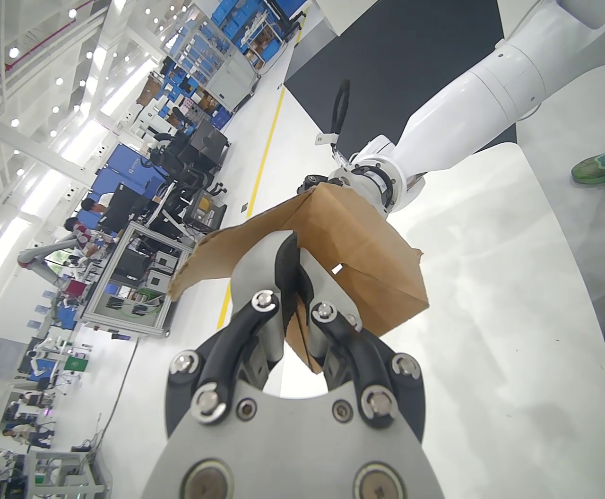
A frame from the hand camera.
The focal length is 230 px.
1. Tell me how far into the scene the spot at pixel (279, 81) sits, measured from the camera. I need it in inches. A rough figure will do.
It's about 166 in away.
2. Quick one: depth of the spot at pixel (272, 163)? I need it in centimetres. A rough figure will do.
280 cm or so.
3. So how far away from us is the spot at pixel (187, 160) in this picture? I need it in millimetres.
3991 mm.
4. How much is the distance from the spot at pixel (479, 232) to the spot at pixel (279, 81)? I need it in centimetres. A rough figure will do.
approx 504 cm
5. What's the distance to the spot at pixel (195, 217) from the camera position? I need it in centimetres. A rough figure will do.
Looks like 290 cm.
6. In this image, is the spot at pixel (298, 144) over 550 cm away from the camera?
no
